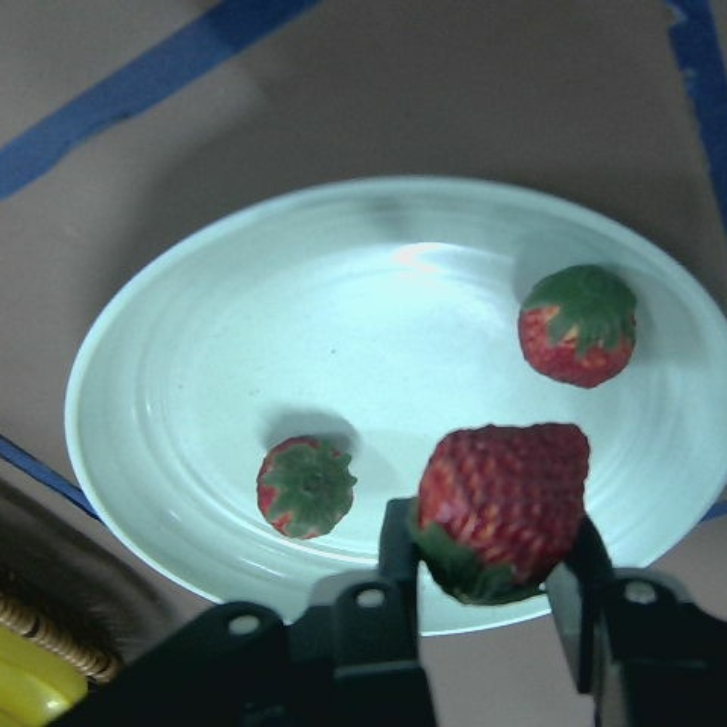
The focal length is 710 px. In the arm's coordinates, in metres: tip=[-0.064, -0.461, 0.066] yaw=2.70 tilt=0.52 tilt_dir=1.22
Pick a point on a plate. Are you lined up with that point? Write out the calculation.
Plate: pixel (344, 311)
Going straight down, the gripper lands at: (465, 348)
Offset right in the image ≈ -0.034 m
Offset up in the image ≈ 0.017 m
Image right, in the arm's axes = (cos(yaw), sin(yaw)) = (cos(2.70), sin(2.70)) = (-0.904, 0.427)
Image up, in the arm's axes = (-sin(yaw), cos(yaw)) = (-0.427, -0.904)
Move = offset right · image right + offset up · image up = -0.034 · (-0.904, 0.427) + 0.017 · (-0.427, -0.904) = (0.023, -0.030) m
New position = tip + move = (-0.064, -0.461) + (0.023, -0.030) = (-0.041, -0.491) m
Distance to move = √(0.023² + (-0.030)²) = 0.038 m
Lined up (within 0.02 m)? 0.038 ≥ 0.02, so no
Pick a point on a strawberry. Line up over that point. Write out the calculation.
Strawberry: pixel (496, 514)
Going straight down, the gripper lands at: (465, 348)
Offset right in the image ≈ -0.001 m
Offset up in the image ≈ 0.028 m (measured parallel to the ground, though from here the point appears below the landing spot)
Image right, in the arm's axes = (cos(yaw), sin(yaw)) = (cos(2.70), sin(2.70)) = (-0.904, 0.427)
Image up, in the arm's axes = (-sin(yaw), cos(yaw)) = (-0.427, -0.904)
Move = offset right · image right + offset up · image up = -0.001 · (-0.904, 0.427) + 0.028 · (-0.427, -0.904) = (-0.011, -0.026) m
New position = tip + move = (-0.064, -0.461) + (-0.011, -0.026) = (-0.075, -0.487) m
Distance to move = √((-0.011)² + (-0.026)²) = 0.028 m
Lined up before moving (within 0.02 m)? 0.028 ≥ 0.02, so no
